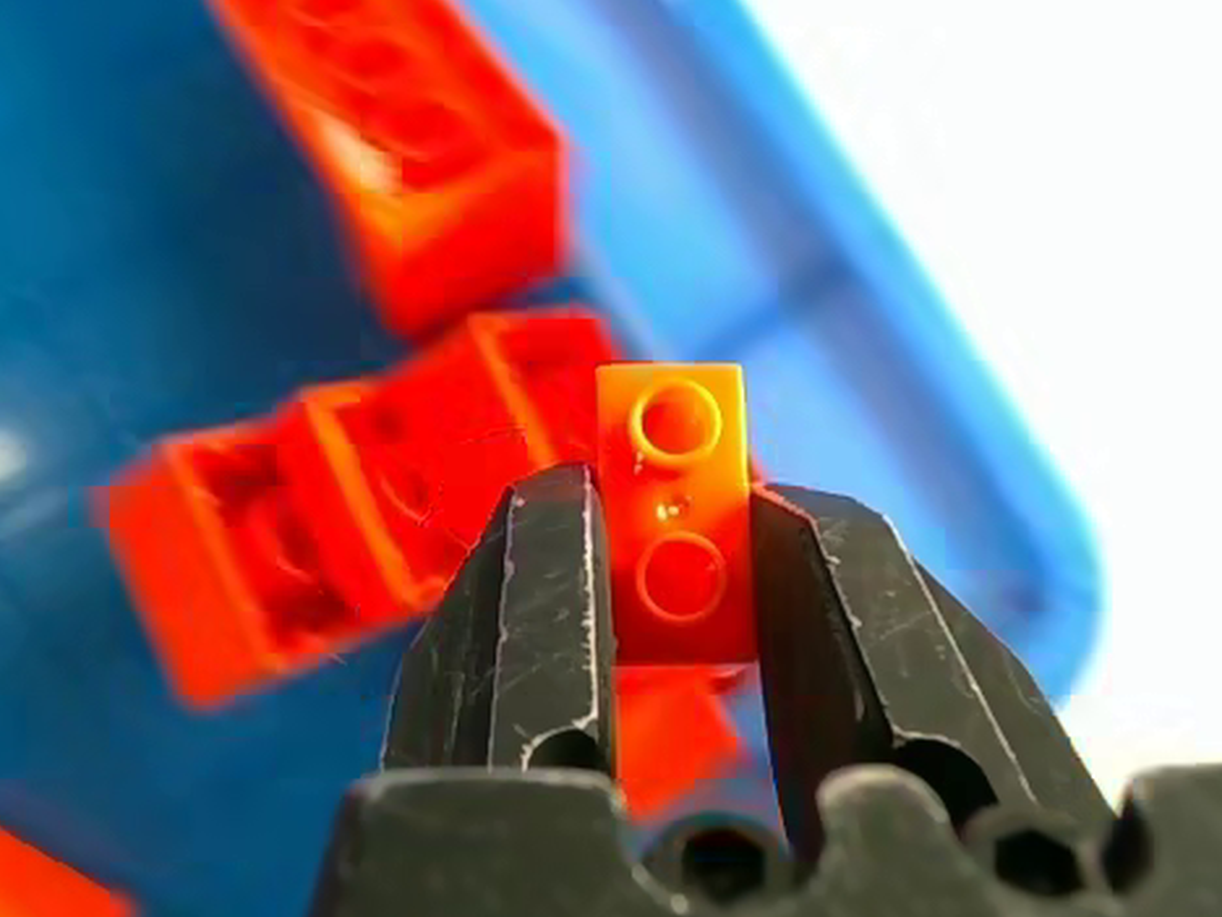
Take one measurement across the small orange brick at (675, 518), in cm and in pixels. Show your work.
Actual size ≈ 3.1 cm
Opposite edges: (673, 363), (677, 661)
Size in the image = √((677 − 673)² + (661 − 363)²) = 298 px
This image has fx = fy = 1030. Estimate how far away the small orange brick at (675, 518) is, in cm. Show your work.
Depth = focal length × actual size ÷ size in the image = 1030 × 3.1 ÷ 298 = 10.7 cm
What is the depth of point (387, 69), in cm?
14.7
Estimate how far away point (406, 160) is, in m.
0.14
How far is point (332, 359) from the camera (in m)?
0.16
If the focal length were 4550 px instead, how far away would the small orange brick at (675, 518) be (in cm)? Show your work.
Depth = focal length × actual size ÷ size in the image = 4550 × 3.1 ÷ 298 = 47.3 cm
